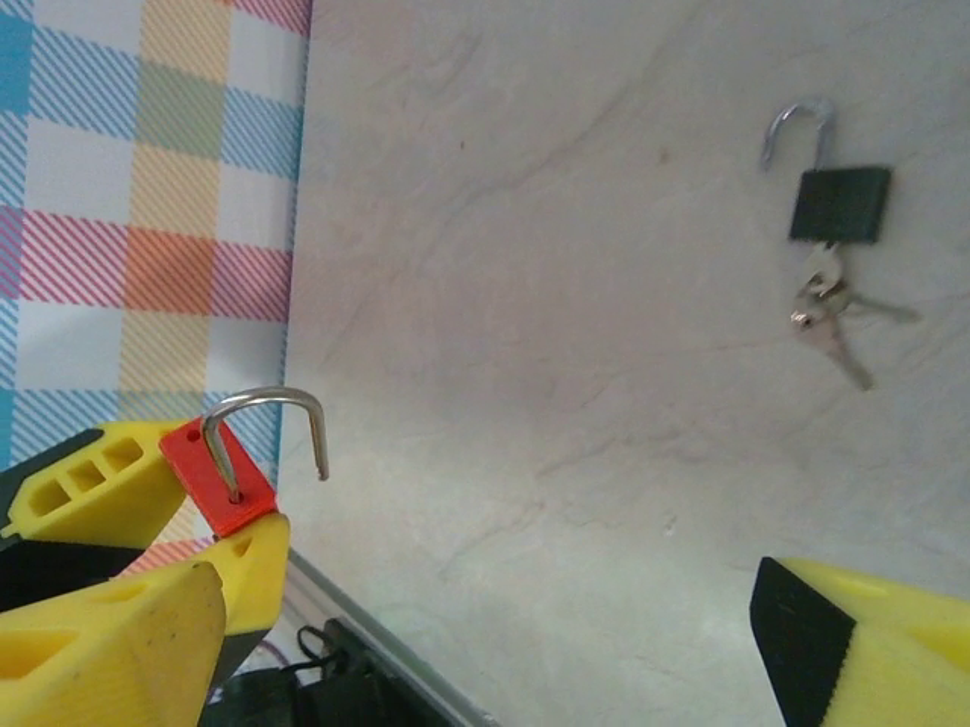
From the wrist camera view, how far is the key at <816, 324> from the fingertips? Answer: 209 mm away.
